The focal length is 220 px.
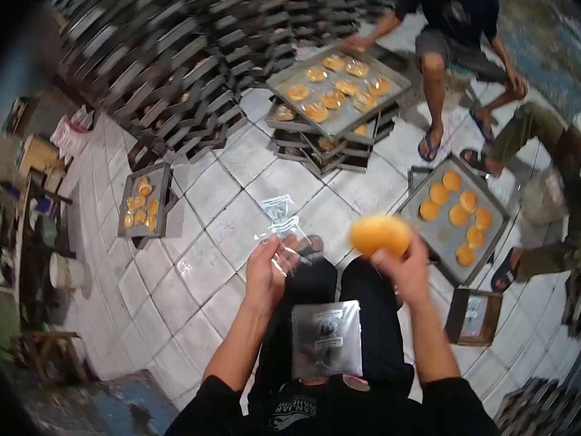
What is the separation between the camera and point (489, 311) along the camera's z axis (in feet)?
1.988

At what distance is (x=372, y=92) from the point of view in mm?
745

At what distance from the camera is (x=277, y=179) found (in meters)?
1.107

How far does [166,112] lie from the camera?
2.794 feet

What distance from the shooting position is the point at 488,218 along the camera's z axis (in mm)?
740

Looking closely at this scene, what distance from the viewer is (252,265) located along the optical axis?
1.290 feet

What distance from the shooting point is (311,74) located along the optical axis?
2.832 ft

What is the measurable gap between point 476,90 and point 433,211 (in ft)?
3.814

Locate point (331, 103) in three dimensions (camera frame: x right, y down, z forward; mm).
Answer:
(150, -439, 761)

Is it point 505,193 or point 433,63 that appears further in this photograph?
point 505,193

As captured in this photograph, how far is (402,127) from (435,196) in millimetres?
442

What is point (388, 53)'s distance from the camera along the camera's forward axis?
3.614ft

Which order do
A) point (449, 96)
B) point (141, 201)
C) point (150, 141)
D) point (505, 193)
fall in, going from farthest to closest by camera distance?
point (150, 141) > point (141, 201) > point (449, 96) > point (505, 193)

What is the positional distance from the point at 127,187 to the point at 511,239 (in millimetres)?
2397

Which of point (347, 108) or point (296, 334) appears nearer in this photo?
point (296, 334)

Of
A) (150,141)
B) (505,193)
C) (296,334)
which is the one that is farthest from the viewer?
(150,141)

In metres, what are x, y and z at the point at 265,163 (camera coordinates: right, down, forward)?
(-0.133, -0.285, 1.148)

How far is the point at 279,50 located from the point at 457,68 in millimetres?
1022

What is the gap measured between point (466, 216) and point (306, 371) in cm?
91.7

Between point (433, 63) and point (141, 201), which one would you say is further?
point (141, 201)

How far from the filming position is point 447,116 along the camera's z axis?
1011 mm

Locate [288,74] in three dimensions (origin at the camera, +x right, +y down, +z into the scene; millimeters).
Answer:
(-23, -679, 897)

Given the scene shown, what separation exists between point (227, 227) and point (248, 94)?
2.968ft
